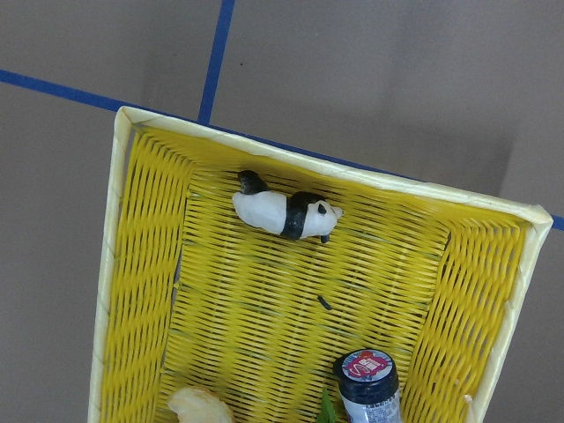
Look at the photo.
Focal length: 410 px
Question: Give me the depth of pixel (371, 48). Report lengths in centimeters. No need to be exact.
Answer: 31 cm

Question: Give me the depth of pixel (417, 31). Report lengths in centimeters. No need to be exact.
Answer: 30 cm

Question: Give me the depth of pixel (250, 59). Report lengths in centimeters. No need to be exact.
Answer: 32 cm

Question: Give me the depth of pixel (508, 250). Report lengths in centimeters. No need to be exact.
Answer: 27 cm

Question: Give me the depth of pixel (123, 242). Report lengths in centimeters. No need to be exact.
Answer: 30 cm

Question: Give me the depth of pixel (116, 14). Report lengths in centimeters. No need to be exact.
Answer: 32 cm

